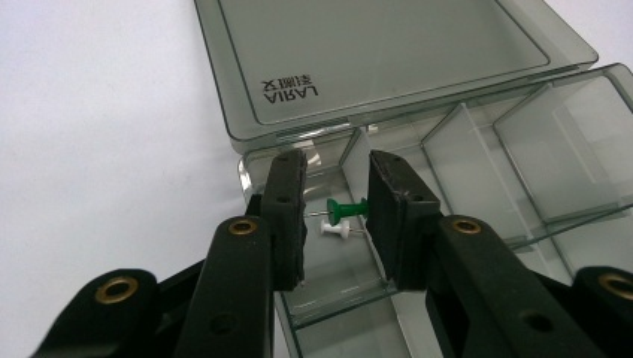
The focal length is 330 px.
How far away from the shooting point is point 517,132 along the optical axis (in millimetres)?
173

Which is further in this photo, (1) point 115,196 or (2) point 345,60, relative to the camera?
(2) point 345,60

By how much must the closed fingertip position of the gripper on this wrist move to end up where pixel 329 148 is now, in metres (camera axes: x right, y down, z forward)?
(0.001, -0.011, 0.052)

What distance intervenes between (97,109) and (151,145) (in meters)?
0.034

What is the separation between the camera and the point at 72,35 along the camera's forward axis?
0.173 meters

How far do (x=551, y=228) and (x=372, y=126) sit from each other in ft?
0.366

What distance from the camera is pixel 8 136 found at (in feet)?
0.495

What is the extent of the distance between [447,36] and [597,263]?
143 millimetres

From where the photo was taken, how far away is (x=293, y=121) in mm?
139

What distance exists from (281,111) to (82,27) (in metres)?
0.123

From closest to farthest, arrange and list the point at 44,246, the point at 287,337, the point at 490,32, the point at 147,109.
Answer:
the point at 287,337, the point at 44,246, the point at 147,109, the point at 490,32

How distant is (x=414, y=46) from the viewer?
189 millimetres

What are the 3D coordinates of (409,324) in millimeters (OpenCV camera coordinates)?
(42, 65, 144)

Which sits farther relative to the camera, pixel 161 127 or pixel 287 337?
pixel 161 127

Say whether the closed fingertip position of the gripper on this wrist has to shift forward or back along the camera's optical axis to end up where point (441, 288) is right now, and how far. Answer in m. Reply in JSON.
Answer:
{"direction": "back", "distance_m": 0.035}

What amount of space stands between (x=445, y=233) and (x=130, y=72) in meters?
0.175

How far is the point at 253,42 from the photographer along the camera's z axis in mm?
172

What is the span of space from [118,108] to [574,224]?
0.224m

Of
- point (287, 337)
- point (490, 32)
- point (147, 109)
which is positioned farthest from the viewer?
point (490, 32)

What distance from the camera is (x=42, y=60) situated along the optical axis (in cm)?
16.5

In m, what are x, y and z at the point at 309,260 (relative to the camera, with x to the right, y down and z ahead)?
(-0.003, 0.038, 0.150)

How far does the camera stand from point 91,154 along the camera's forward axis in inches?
6.05

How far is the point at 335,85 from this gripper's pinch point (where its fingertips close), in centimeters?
7.5

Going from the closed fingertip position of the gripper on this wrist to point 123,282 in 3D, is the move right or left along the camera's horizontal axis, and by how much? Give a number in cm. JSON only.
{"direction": "left", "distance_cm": 4.3}

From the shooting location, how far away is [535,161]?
16.8cm

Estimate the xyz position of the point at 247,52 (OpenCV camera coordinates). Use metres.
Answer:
(-0.036, -0.066, 0.168)

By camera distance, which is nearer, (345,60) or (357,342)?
(357,342)
